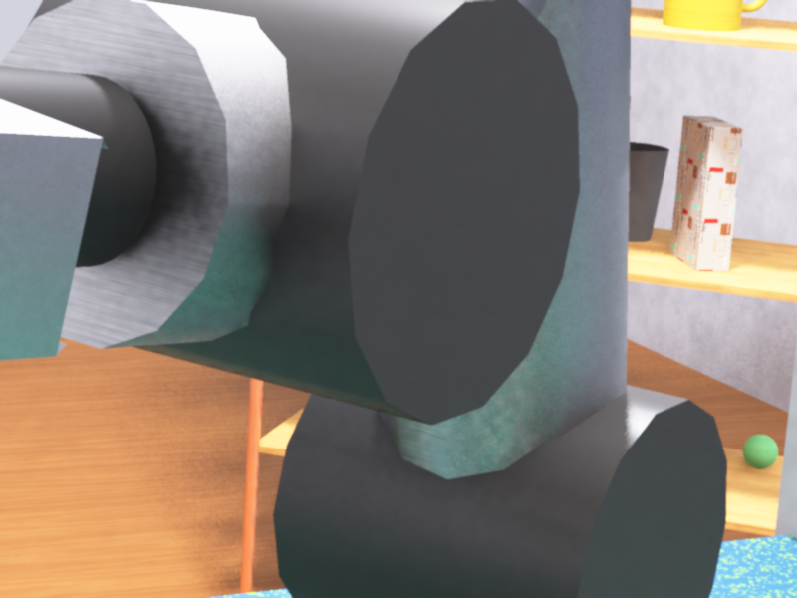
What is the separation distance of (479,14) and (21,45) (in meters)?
0.105

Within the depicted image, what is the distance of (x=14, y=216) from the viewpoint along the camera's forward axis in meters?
0.337

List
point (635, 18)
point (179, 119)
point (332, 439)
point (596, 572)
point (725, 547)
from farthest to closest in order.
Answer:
point (635, 18)
point (725, 547)
point (332, 439)
point (596, 572)
point (179, 119)

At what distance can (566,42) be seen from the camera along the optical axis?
1.769 ft

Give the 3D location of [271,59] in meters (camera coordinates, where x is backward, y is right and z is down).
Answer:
(-0.435, -0.028, -0.054)

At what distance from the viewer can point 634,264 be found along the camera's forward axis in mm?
2224

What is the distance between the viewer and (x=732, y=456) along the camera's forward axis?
8.009 feet

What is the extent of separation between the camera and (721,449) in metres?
0.631

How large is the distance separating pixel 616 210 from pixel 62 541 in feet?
7.552

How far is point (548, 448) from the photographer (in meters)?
0.580

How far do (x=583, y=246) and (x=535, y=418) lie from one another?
0.177ft

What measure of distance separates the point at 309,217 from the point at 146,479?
2679mm

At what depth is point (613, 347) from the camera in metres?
0.589

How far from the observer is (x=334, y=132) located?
0.423 m

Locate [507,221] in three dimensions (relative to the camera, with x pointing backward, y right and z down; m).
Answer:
(-0.474, 0.027, -0.019)

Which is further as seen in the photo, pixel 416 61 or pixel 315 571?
pixel 315 571

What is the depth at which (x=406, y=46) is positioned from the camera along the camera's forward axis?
1.401ft

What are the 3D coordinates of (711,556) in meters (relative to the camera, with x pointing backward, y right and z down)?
(-0.640, 0.103, 0.085)

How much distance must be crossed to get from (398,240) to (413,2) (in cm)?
5.5

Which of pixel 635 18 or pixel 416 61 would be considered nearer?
pixel 416 61

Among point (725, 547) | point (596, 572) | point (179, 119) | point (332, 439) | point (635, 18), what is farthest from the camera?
point (635, 18)

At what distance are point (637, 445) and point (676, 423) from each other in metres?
0.026
